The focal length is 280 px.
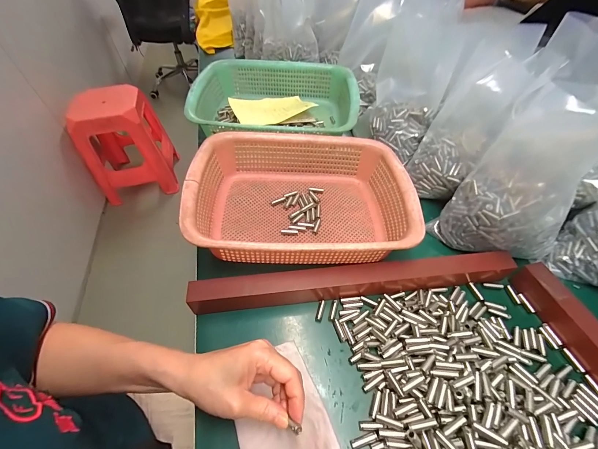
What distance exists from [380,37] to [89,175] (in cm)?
140.9

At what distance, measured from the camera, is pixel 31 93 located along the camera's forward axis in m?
1.047

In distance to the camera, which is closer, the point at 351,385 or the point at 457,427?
the point at 457,427

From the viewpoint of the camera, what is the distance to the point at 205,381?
23.6 centimetres

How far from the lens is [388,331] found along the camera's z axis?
0.316 metres

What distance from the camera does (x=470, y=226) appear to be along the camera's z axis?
14.31 inches

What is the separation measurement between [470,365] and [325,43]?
0.678 metres

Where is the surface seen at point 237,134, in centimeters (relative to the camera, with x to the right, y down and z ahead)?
(-9.6, -14.0, 43.1)

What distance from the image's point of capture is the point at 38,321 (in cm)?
27.2

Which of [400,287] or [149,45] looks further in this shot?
[149,45]

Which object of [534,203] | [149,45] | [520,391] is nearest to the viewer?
[520,391]

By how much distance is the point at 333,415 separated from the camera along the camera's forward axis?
274 millimetres

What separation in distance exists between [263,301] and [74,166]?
1.426 m

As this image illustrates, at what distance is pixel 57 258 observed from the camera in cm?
139.1

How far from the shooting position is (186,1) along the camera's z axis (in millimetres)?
1631

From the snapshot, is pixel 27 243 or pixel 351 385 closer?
pixel 351 385

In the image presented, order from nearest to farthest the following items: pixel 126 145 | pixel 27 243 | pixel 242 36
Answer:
pixel 242 36 → pixel 27 243 → pixel 126 145

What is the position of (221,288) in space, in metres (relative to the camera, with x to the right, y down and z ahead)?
(-0.087, 0.073, 0.313)

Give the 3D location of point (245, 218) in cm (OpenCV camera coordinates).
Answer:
(-8.2, -0.9, 42.4)

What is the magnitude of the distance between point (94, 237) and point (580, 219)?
5.847 ft

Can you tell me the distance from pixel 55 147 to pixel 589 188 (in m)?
1.715

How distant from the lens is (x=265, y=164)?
1.525 feet

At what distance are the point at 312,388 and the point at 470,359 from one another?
0.532 ft
